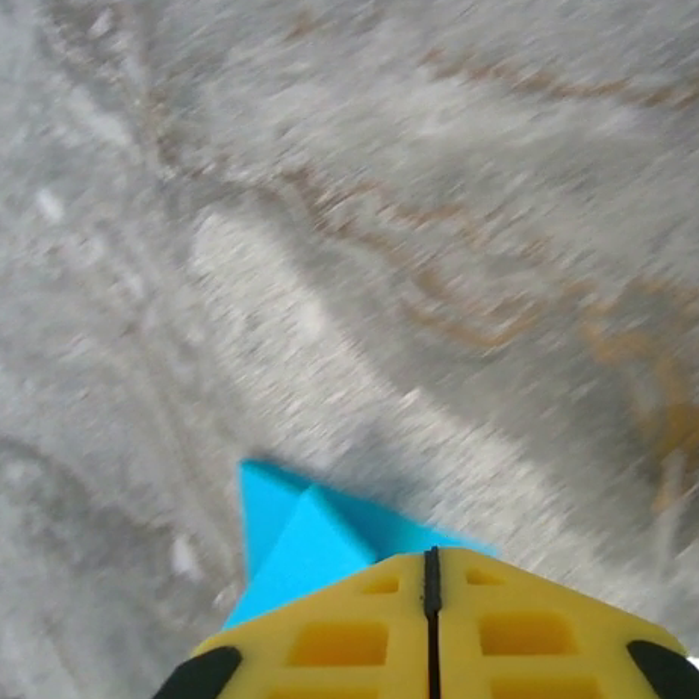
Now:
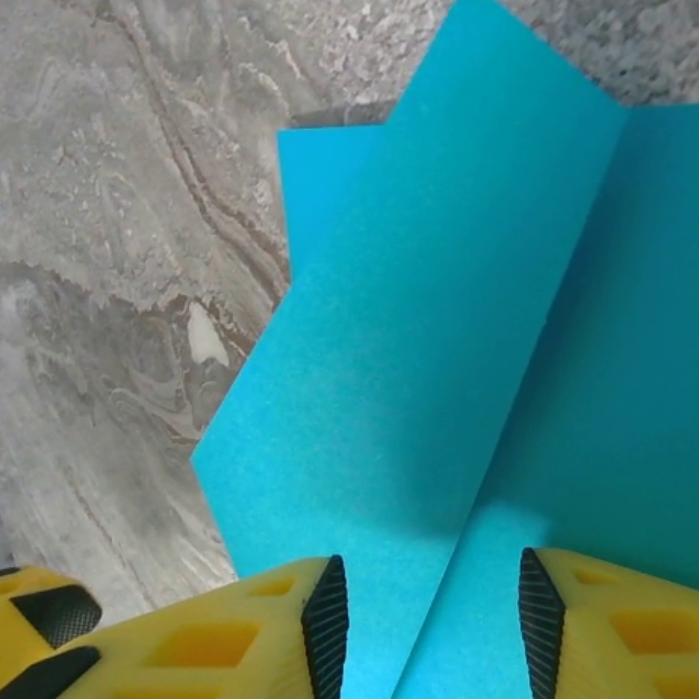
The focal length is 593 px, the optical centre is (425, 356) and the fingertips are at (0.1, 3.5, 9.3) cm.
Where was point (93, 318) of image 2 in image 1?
[94, 512]
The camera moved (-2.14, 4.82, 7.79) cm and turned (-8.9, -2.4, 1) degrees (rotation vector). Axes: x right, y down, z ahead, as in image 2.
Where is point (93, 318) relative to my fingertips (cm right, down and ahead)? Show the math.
Match in image 1: (94, 512)
Lens distortion: small
With the camera's turn undone = (94, 512) rotated by (8.9, 2.4, -1) degrees = (136, 420)
Shift in y = 420 - 318 = 102 px
Pixels from centre = 420 - 356 = 64 px
Depth = (focal length * move down - pixels from centre * move ahead) / shift = (593 * 4.82 - 64 * 7.79) / 102 = (2858.26 - 498.56) / 102 = 2359.7 / 102 = 23.1 cm
Right of the camera: about -13.1 cm
Down from the camera: about -1.5 cm
From the fingertips = (right, down, depth) - fingertips = (-13.1, -1.5, 23.1) - (0.1, 3.5, 9.3) = (-13.2, -5.0, 13.8) cm
Between the fingers? no
